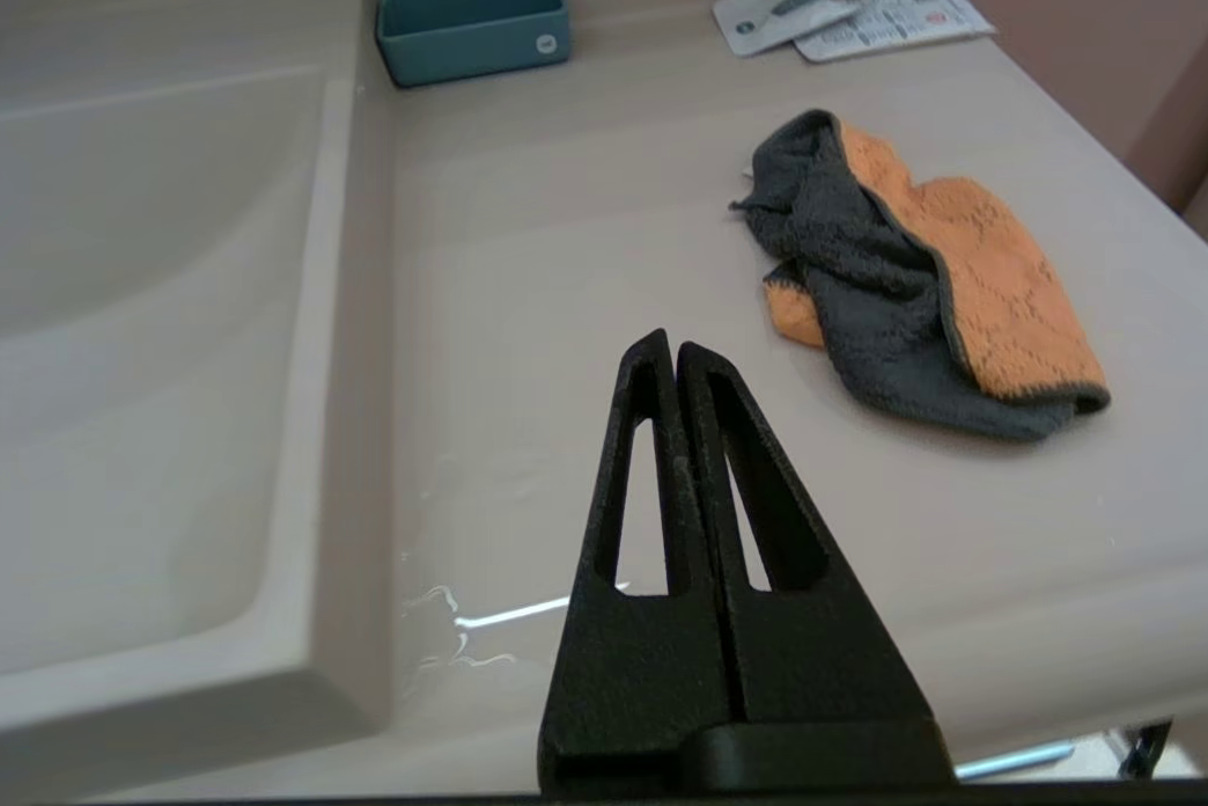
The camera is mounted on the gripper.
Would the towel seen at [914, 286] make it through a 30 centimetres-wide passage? Yes
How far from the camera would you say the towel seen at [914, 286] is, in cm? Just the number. 29.8
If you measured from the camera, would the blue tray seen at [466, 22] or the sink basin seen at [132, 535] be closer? sink basin
